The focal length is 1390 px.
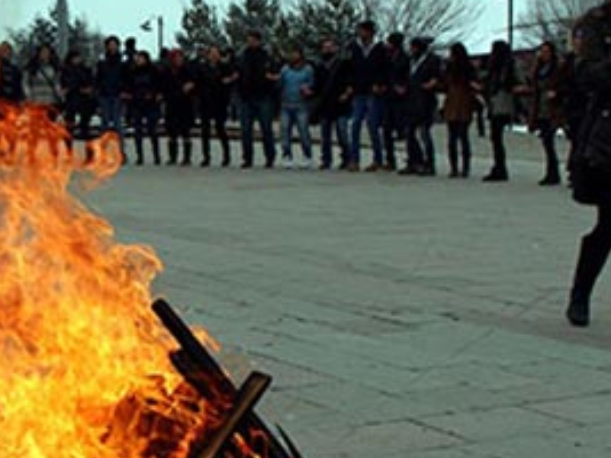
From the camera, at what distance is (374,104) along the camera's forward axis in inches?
827

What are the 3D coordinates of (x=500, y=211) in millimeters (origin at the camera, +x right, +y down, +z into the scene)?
(2098, -185, 15531)

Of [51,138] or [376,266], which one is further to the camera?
[376,266]

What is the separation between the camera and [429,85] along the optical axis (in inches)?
808

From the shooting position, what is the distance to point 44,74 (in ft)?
57.9

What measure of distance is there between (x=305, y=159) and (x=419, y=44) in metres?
3.22

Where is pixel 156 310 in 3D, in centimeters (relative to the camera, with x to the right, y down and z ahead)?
(-39, 21, 360)

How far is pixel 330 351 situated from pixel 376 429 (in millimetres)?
1645

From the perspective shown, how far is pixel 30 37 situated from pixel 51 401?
83.1 ft

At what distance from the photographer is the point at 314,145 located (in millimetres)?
29337

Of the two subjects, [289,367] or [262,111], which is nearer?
[289,367]

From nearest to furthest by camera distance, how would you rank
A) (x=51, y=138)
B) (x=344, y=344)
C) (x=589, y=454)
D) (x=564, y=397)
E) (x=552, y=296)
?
(x=51, y=138) → (x=589, y=454) → (x=564, y=397) → (x=344, y=344) → (x=552, y=296)

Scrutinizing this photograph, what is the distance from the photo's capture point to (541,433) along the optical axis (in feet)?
18.5

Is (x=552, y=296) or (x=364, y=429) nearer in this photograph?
(x=364, y=429)

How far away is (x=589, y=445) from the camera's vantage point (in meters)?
5.46

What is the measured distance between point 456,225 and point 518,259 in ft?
8.86

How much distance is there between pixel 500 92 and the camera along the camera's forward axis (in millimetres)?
19791

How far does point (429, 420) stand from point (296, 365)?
1.22 meters

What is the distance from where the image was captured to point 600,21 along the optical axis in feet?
24.9

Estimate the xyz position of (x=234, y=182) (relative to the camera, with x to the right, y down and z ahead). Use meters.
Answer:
(-1.01, -0.67, 19.87)

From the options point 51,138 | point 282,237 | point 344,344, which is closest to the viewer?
point 51,138

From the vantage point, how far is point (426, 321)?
27.1 ft

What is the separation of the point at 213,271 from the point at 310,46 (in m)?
64.4
